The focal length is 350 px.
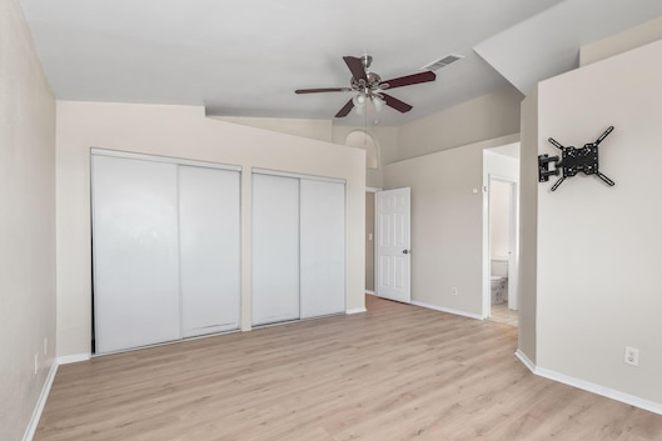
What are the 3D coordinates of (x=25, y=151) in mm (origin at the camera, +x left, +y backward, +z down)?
(1859, -2298, -416)

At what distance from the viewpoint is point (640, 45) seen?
260 centimetres

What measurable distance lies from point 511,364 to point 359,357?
1439mm

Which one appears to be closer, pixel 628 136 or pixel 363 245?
pixel 628 136

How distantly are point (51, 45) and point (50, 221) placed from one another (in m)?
1.44

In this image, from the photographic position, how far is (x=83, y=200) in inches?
142

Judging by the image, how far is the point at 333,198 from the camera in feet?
17.1

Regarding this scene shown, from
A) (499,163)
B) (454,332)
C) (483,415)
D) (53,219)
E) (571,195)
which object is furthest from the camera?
(499,163)

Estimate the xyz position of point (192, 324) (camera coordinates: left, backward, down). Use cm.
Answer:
(158, -412, 120)

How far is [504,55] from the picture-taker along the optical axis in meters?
3.39

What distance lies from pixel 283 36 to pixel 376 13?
761 mm

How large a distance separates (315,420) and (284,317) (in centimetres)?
250

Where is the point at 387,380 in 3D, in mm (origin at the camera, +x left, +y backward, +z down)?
(-483, -2893, 1354)

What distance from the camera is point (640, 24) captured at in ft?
8.54

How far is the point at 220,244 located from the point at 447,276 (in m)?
3.30

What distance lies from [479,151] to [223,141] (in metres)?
3.43

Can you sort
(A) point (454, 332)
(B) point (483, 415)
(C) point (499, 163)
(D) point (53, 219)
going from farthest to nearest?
(C) point (499, 163) → (A) point (454, 332) → (D) point (53, 219) → (B) point (483, 415)

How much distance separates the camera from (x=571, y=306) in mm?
2766

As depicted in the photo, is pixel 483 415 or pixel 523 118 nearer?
pixel 483 415

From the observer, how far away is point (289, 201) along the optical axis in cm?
482

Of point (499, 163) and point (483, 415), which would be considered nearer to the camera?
point (483, 415)

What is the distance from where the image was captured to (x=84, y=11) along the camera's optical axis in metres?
2.36

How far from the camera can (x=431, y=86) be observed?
4713mm
